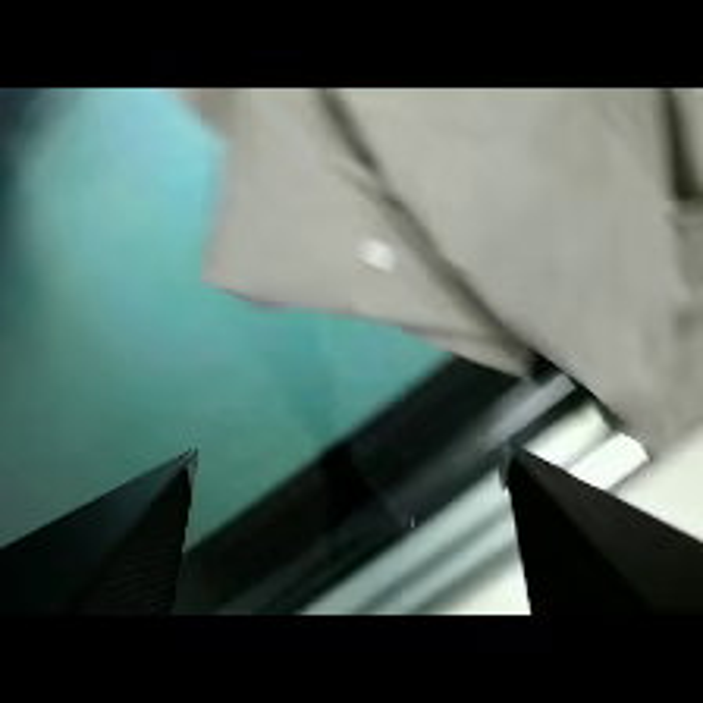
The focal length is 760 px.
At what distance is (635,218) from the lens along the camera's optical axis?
346 millimetres

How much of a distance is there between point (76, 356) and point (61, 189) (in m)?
0.075

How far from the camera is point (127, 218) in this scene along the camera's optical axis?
1.102 feet

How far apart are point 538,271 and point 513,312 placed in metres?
0.022

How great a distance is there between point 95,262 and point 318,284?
3.97 inches

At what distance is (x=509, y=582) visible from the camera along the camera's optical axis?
0.387 metres

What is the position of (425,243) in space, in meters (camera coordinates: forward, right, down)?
(0.341, 0.044, -0.055)

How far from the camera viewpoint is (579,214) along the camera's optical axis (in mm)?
342

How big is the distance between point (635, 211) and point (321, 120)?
0.149 m

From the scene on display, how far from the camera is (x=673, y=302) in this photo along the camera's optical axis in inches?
14.07

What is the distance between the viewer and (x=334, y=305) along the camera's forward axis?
350 millimetres

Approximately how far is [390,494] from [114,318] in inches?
6.20

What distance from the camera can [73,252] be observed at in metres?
0.338

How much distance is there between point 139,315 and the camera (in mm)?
347

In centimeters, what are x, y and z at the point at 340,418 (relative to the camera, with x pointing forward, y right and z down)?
(36.5, 0.6, 2.7)

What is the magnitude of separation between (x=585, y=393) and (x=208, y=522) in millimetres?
195

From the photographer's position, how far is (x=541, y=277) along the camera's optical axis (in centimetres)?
34.6

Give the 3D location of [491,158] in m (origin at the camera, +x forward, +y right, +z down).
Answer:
(0.333, 0.072, -0.091)
